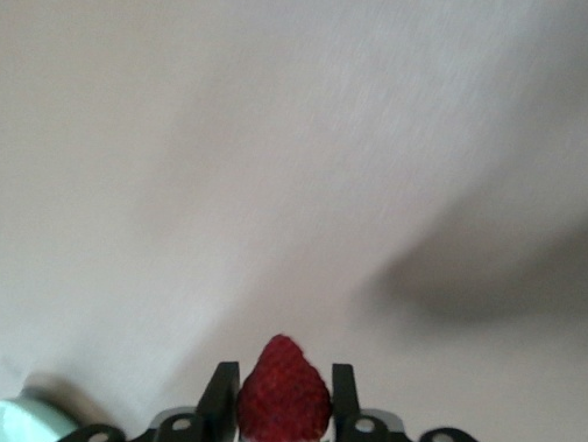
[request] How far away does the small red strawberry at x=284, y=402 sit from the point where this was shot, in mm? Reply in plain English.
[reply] From the lens, the small red strawberry at x=284, y=402 is about 133 millimetres away.
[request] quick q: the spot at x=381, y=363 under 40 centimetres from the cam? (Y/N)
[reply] Y
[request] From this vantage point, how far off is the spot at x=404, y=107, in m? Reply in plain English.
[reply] Seen from the camera, the spot at x=404, y=107 lies at a depth of 0.172 metres.
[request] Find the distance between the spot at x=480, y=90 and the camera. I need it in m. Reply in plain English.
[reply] Measured from the camera, the spot at x=480, y=90 is 0.156 metres away.
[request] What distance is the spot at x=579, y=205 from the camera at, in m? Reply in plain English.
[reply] Measured from the camera, the spot at x=579, y=205 is 0.152 metres away.
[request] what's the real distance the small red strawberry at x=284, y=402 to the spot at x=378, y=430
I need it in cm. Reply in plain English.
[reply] The small red strawberry at x=284, y=402 and the spot at x=378, y=430 sit about 3.2 centimetres from each other.
